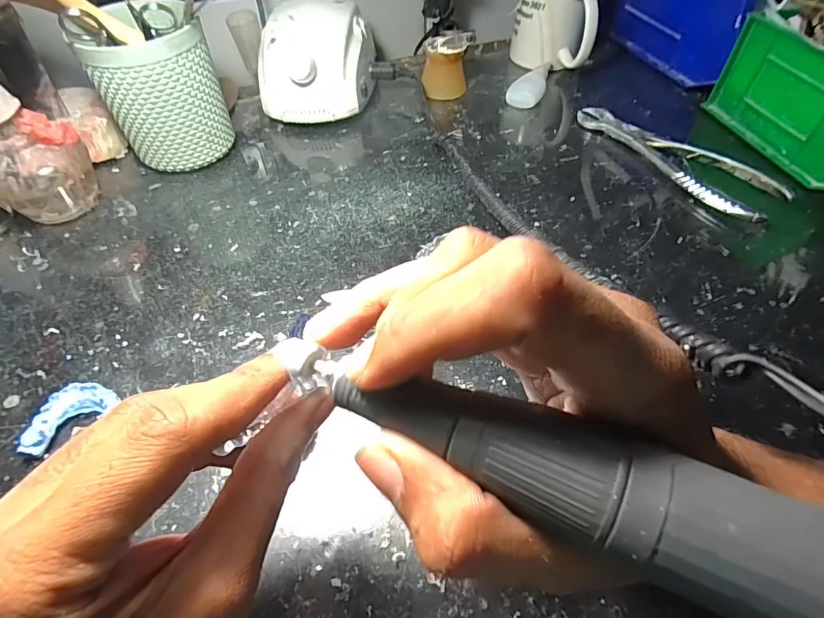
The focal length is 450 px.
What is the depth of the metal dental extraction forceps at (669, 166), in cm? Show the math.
Edge pixels: (577, 121), (765, 216)
Real size ≈ 18.8 cm
Size in pixels = sqrt((765 - 577)^2 + (216 - 121)^2) = 211 px
Distance from the camera = focal length * real size / size in pixels = 450 * 18.8 / 211 = 40.1 cm
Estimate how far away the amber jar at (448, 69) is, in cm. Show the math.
Edge pixels: (449, 31), (449, 100)
Real size ≈ 7.4 cm
Size in pixels = 100 - 31 = 69 px
Distance from the camera = focal length * real size / size in pixels = 450 * 7.4 / 69 = 48.3 cm
